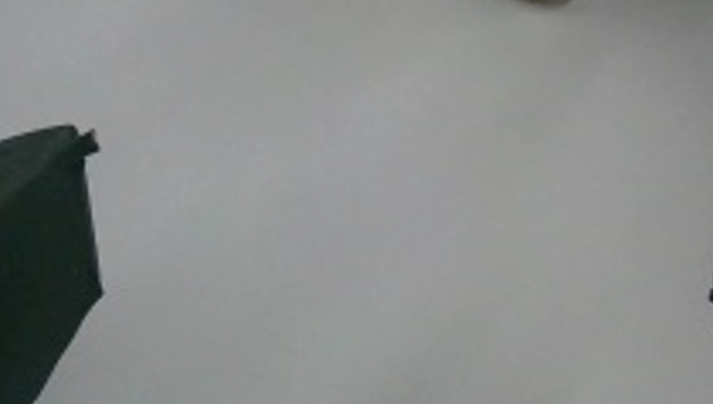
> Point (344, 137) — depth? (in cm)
~26.2 centimetres
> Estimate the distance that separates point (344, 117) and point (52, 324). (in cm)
~19.2 centimetres
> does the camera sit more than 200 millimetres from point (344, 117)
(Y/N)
Y
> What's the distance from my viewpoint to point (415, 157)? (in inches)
~10.3 inches
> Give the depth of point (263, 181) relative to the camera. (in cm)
~24.3 centimetres
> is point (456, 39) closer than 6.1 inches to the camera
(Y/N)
N
